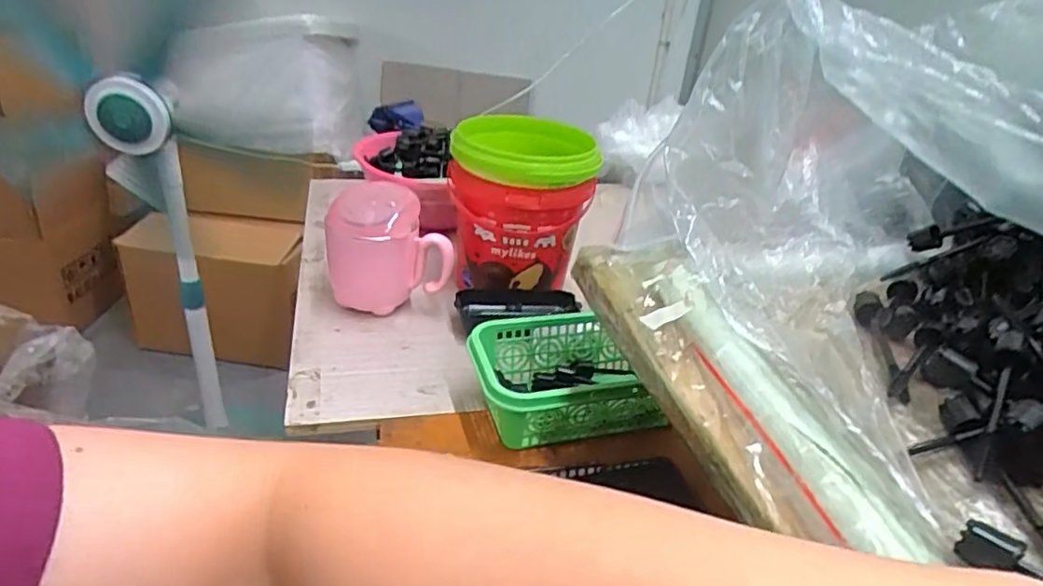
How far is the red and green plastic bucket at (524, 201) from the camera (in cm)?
59.1
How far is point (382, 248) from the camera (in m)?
0.521
